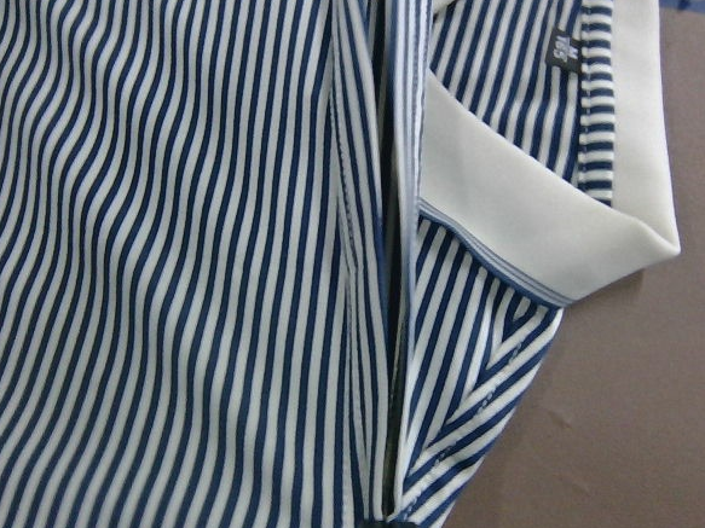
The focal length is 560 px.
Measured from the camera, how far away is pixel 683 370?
0.182 m

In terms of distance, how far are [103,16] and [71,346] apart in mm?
134

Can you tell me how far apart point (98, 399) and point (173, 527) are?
50 mm

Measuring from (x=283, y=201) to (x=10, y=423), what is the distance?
122 millimetres

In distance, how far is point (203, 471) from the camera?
0.183 m

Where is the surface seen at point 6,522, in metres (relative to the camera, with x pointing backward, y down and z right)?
(-0.183, 0.085, -0.114)

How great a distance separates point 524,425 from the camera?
18.1 centimetres

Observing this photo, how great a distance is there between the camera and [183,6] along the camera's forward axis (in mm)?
219

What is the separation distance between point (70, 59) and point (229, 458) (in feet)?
0.549

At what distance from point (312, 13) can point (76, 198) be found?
112 mm

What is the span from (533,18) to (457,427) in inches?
6.08

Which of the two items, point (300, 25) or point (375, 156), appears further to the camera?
point (300, 25)

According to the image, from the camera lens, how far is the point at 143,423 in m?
0.188

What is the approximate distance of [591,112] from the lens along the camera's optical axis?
19.6cm

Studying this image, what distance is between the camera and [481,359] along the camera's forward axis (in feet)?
0.611

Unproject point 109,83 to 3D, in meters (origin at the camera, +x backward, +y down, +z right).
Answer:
(-0.215, -0.070, -0.095)

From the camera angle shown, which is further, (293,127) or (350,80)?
(293,127)

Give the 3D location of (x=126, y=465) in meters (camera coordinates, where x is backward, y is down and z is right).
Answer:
(-0.185, 0.067, -0.075)

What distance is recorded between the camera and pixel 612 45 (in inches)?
7.99

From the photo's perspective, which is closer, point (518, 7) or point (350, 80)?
point (350, 80)

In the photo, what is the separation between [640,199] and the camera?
188 mm
